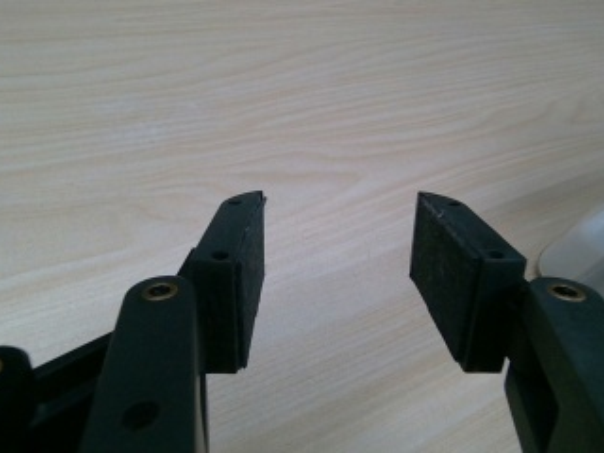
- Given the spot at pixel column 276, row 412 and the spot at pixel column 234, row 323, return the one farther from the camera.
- The spot at pixel column 276, row 412
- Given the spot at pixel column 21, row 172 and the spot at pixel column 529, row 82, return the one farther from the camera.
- The spot at pixel column 529, row 82
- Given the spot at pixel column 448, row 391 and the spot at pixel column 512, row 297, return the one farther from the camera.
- The spot at pixel column 448, row 391
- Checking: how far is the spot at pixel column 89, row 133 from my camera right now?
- 8.8 inches
